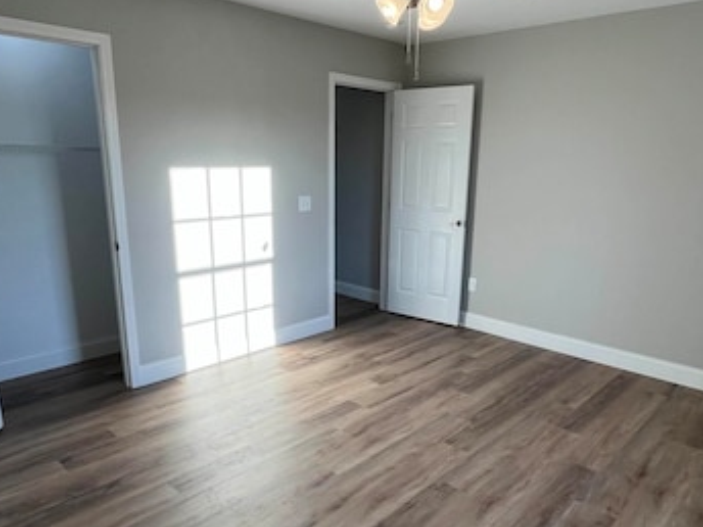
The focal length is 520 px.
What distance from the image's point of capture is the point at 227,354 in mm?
3932

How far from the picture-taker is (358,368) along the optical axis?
12.4 ft

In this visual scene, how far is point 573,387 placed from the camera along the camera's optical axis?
348 centimetres

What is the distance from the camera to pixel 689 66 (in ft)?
11.0

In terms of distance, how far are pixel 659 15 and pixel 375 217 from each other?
2.91 meters

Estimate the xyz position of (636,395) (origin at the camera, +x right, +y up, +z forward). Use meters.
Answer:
(1.89, -0.88, 3.36)

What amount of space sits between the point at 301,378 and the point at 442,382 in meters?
0.97

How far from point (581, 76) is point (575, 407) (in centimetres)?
234

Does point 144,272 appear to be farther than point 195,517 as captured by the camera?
Yes

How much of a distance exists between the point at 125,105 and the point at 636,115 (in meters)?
3.30

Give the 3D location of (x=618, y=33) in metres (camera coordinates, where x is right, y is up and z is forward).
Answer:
(1.81, 1.53, 3.64)

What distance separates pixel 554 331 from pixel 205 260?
2.76 meters

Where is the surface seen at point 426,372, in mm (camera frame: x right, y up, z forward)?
(543, -802, 3711)

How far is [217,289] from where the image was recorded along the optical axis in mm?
3820

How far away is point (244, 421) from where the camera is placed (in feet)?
9.78

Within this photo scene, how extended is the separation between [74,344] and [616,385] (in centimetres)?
390

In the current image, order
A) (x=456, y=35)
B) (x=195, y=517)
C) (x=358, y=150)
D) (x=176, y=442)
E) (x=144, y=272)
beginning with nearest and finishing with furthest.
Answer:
(x=195, y=517)
(x=176, y=442)
(x=144, y=272)
(x=456, y=35)
(x=358, y=150)

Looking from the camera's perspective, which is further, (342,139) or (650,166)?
(342,139)

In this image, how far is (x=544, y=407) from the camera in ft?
10.4

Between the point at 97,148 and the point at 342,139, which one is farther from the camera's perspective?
the point at 342,139

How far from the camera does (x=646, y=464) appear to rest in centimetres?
257

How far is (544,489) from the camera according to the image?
2.36m

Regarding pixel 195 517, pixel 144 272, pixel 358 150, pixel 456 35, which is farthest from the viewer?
pixel 358 150
